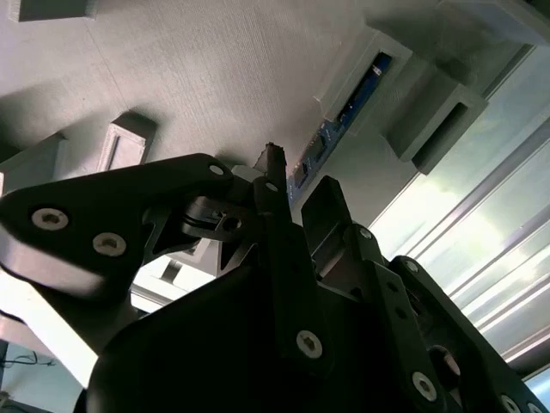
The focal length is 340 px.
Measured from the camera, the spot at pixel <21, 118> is 164 mm away.
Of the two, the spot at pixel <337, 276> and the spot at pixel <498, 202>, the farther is the spot at pixel <498, 202>.
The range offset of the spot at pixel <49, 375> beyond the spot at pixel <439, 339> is 1484 mm.
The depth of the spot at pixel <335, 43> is 139 mm.
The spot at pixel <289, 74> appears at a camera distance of 146 mm.
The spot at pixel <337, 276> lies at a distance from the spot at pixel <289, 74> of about 87 mm.
